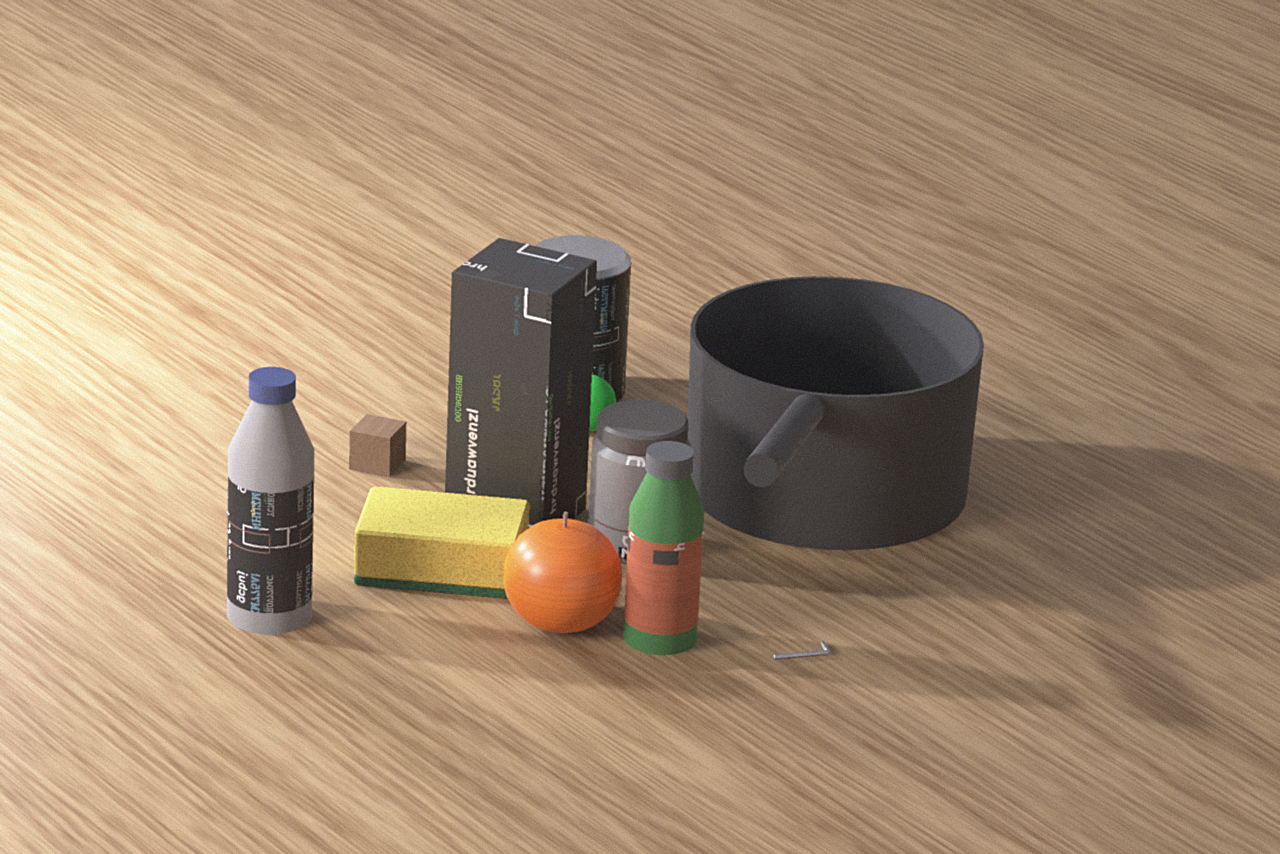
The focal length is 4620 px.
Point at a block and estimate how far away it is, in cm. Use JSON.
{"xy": [377, 445], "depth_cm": 316.6}
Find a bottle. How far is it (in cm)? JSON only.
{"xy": [270, 510], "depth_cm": 292.0}
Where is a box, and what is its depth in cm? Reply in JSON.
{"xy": [521, 377], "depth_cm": 304.2}
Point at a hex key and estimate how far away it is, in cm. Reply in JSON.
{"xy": [805, 654], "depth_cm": 296.2}
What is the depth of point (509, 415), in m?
3.057
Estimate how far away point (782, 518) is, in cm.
310.0
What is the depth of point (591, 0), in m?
4.053
